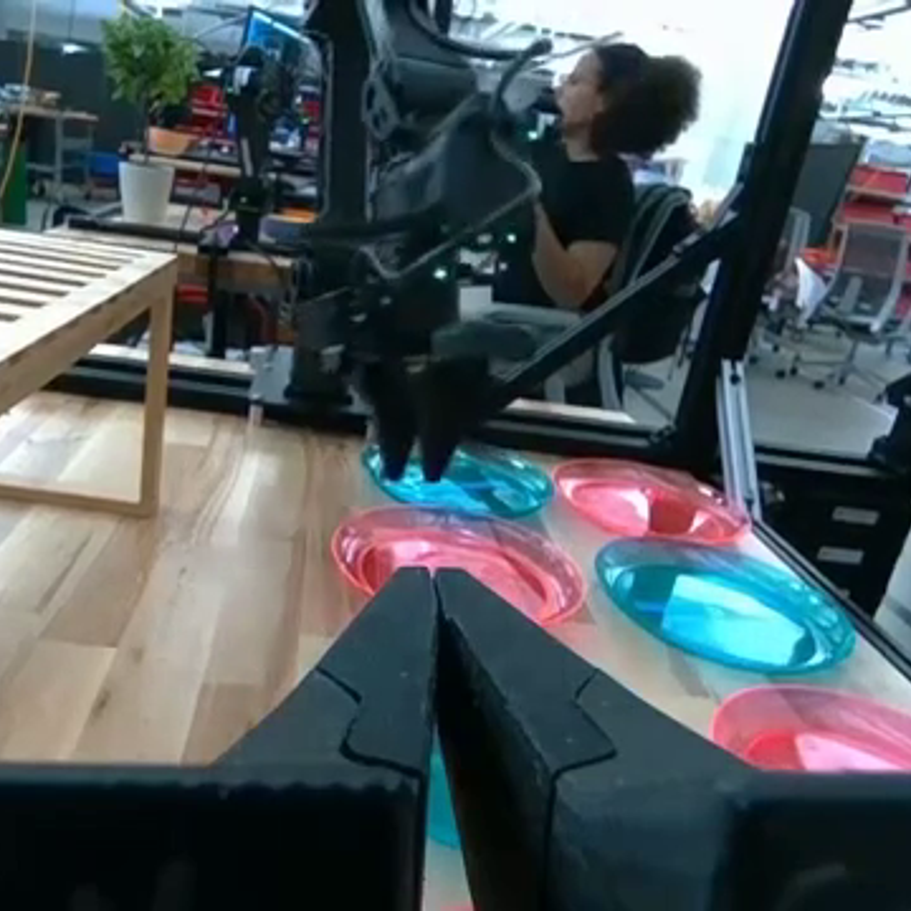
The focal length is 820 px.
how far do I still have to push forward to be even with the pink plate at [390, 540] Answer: 0.409 meters
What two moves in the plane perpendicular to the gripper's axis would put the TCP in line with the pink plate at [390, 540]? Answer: 0.006 meters right; 0.185 meters down
